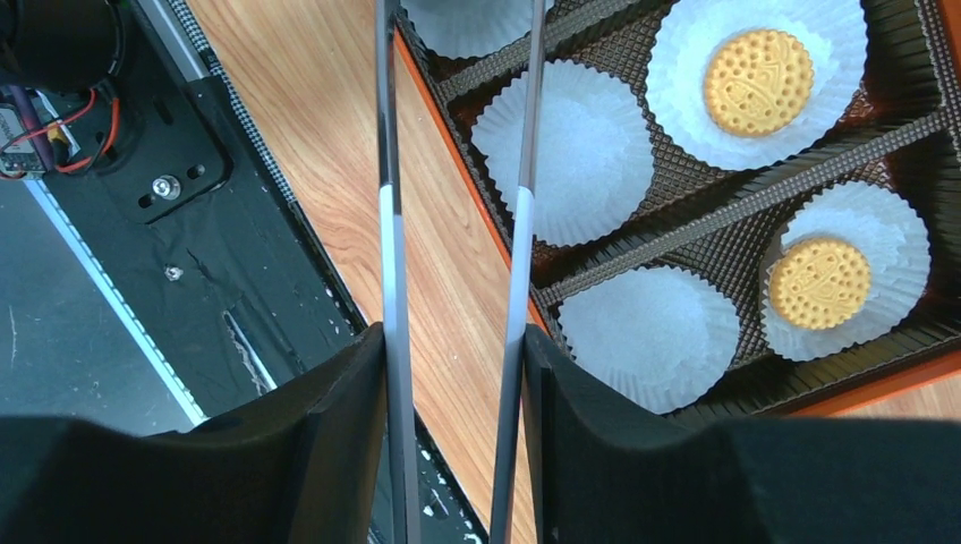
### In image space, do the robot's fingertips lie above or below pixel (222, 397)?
above

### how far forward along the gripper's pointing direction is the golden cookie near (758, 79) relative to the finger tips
approximately 0.136 m

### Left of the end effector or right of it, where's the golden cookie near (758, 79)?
right

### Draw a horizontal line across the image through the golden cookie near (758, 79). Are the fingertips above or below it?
below

